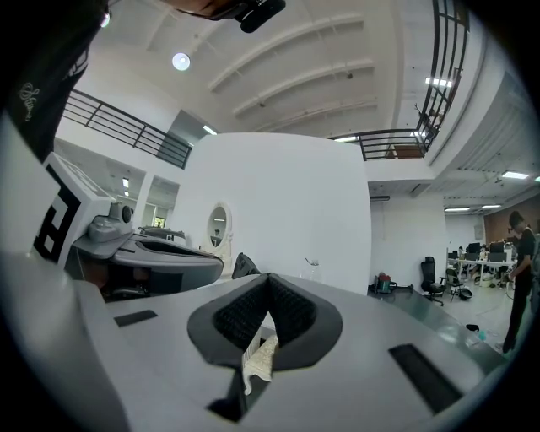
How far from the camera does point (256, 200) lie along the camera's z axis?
1.426m

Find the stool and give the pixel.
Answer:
(259, 362)

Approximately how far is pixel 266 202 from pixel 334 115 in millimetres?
4978

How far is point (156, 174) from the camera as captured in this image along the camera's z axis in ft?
8.578

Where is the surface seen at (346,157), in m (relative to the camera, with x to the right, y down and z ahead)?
(0.685, -0.514, 1.001)

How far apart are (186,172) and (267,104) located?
3.757 m

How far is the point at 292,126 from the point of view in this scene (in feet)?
15.446

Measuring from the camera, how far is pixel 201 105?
3.269m

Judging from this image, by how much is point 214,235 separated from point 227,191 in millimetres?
651

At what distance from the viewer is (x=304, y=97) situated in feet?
11.471

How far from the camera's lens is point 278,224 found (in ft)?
3.948

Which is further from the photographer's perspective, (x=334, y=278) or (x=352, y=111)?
(x=352, y=111)

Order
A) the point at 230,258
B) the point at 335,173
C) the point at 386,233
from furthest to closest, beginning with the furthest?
the point at 386,233 → the point at 230,258 → the point at 335,173

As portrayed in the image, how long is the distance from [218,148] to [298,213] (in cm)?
216.0

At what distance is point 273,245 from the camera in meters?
1.177

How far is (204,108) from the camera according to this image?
3.412 meters

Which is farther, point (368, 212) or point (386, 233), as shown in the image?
point (386, 233)

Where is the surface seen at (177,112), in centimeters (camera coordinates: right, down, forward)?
(-306.9, -335.9, 298.4)
